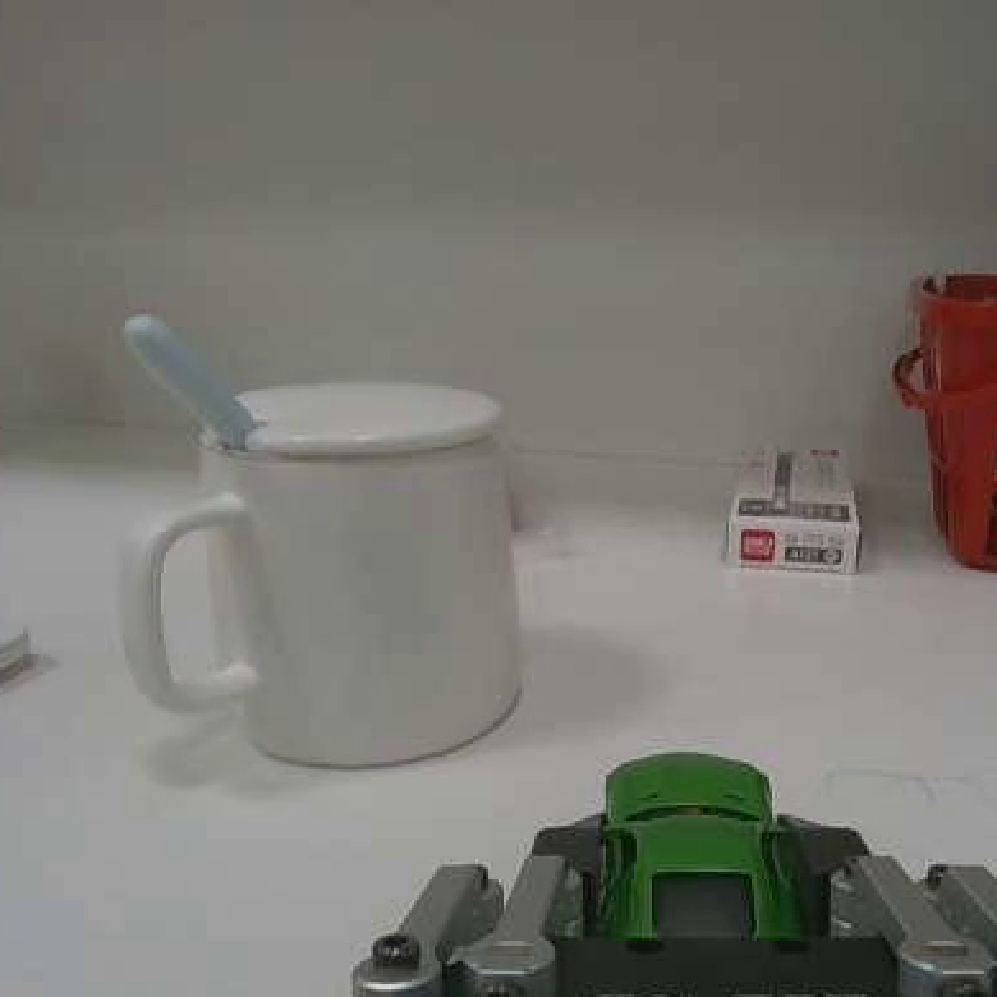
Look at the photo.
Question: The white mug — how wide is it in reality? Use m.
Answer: 0.106 metres

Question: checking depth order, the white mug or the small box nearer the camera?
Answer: the white mug

